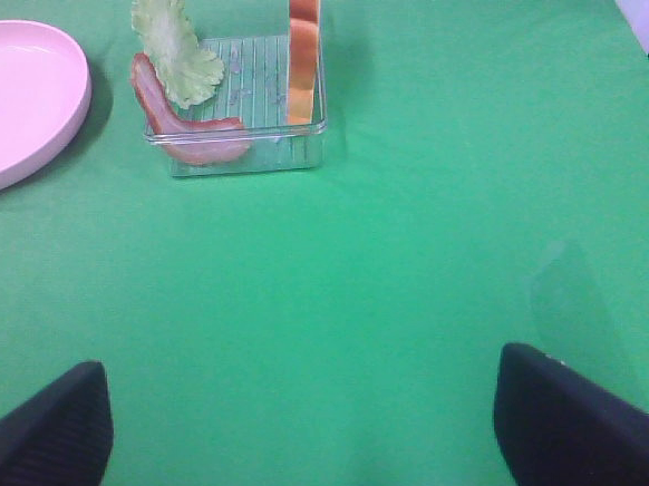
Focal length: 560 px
From the gripper's fingertips, is the bacon at pixel (201, 153) at most 30 inches away in a straight line? yes
So, are my fingers currently right of the lettuce leaf at pixel (189, 69)? yes
Does pushing the gripper 20 inches ahead make its fingertips overshoot the lettuce leaf at pixel (189, 69)? yes
Considering only vertical motion in the image, which direction moves the gripper toward the lettuce leaf at pixel (189, 69)? up
